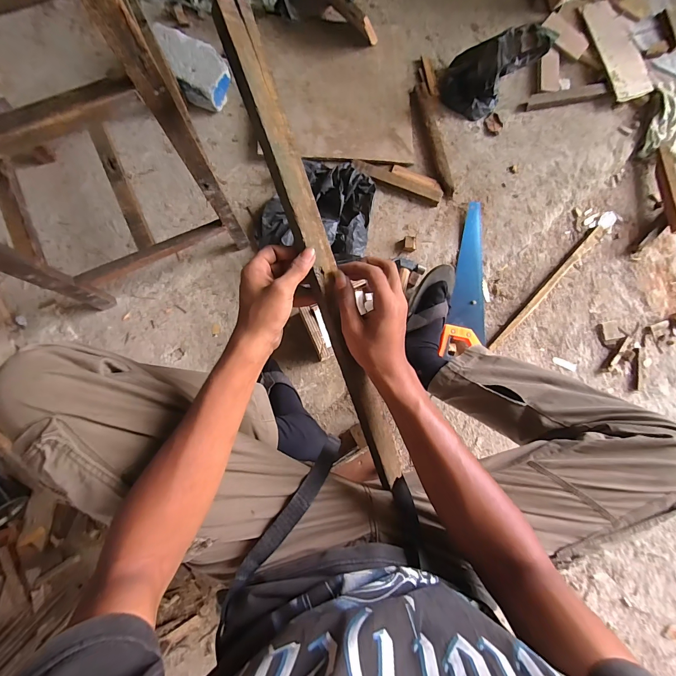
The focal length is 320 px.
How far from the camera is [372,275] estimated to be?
13.64 inches

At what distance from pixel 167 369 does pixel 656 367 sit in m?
1.13

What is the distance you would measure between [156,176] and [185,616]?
98.0 cm

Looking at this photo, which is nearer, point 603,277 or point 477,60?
point 477,60

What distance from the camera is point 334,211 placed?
0.72 metres

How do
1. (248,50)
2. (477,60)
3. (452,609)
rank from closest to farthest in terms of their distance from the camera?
(452,609), (248,50), (477,60)

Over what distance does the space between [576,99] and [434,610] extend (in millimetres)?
1137

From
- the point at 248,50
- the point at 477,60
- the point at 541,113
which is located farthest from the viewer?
the point at 541,113

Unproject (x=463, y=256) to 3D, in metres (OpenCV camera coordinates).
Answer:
(0.308, -0.200, 0.785)

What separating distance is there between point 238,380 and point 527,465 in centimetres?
40.9

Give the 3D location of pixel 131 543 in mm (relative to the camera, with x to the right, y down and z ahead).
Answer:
(-181, 180, 280)

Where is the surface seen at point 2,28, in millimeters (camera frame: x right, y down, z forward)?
(-788, -726, 751)

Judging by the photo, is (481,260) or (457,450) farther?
(481,260)

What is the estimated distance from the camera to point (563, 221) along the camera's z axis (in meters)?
0.84

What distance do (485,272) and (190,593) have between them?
3.279 feet

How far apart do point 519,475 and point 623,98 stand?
1015 millimetres

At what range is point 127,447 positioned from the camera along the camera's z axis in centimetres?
34.1

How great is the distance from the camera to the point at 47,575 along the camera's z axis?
63.0 cm

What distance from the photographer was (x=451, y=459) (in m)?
0.35

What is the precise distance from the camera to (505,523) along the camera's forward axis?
323mm

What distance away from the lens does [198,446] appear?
0.31m

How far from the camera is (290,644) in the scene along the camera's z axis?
22.6 cm

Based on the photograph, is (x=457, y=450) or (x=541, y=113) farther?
(x=541, y=113)
